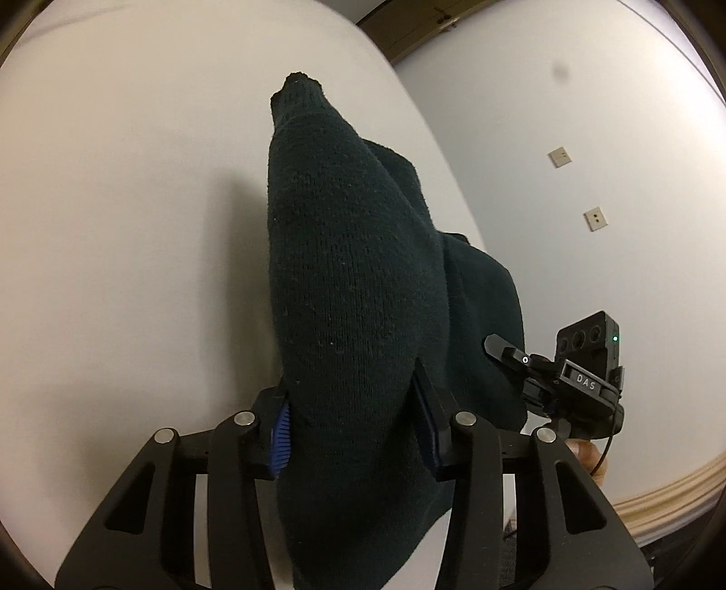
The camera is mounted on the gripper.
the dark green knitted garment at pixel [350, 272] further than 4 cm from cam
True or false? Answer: true
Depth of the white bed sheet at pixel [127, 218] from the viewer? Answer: 10.7 cm, roughly.
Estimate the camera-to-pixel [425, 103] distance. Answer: About 145.4 cm.
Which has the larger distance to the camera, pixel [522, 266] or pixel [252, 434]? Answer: My answer is pixel [522, 266].
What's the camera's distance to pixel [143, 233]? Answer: I'd estimate 11.3 cm.
